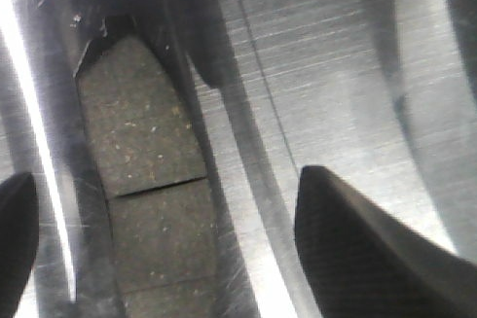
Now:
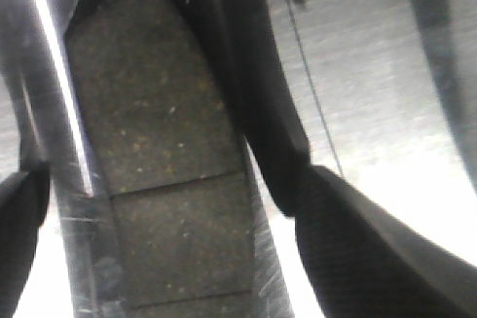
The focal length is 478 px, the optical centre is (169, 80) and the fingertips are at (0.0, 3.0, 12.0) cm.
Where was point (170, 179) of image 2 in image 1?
[153, 183]
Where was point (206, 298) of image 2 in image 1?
[182, 283]
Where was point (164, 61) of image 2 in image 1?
[147, 93]
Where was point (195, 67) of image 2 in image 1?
[169, 97]
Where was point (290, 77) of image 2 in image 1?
[254, 104]
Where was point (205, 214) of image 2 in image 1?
[179, 211]
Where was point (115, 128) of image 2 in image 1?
[111, 144]
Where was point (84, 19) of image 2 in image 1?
[90, 64]
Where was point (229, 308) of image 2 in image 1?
[200, 291]
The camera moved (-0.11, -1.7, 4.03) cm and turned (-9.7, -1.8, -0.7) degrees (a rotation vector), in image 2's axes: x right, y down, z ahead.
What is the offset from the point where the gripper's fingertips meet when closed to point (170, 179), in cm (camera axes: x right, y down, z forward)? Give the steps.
In image 1: (153, 183)
Lens distortion: small
Corrected for the turn = (153, 183) rotated by (9.7, 1.8, 0.7) degrees = (167, 100)
Disparity in y = 100 − 179 = -79 px
Pixels from centre = 100 − 80 = 20 px
Depth = (focal length × move down − pixels from centre × move ahead) / disparity = (478 × (-1.7) − 20 × 4.03) / (-79) = (-812.6 − 80.6) / (-79) = -893.2 / (-79) = 11.3 cm
Right of the camera = (x − centre x) × depth / focal length = (170 − 169) × 11.3 / 478 = 0.0 cm
Down from the camera = (y − centre y) × depth / focal length = (179 − 80) × 11.3 / 478 = 2.3 cm
From the fingertips = (right, down, depth) − fingertips = (0.0, 2.3, 11.3) − (0.0, 3.0, 12.0) = (0.0, -0.7, -0.7) cm
Would closing now pinch that exact spot? yes
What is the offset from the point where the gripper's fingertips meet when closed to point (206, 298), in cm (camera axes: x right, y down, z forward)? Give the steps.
In image 1: (182, 283)
Lens distortion: small
Corrected for the turn = (182, 283) rotated by (9.7, 1.8, 0.7) degrees = (194, 193)
Disparity in y = 193 − 298 = -105 px
Pixels from centre = 193 − 80 = 113 px
Depth = (focal length × move down − pixels from centre × move ahead) / disparity = (478 × (-1.7) − 113 × 4.03) / (-105) = (-812.6 − 455.39) / (-105) = -1267.99 / (-105) = 12.1 cm
Right of the camera = (x − centre x) × depth / focal length = (206 − 169) × 12.1 / 478 = 0.9 cm
Down from the camera = (y − centre y) × depth / focal length = (298 − 80) × 12.1 / 478 = 5.5 cm
From the fingertips = (right, down, depth) − fingertips = (0.9, 5.5, 12.1) − (0.0, 3.0, 12.0) = (0.9, 2.5, 0.1) cm
Would closing now pinch that exact spot? no
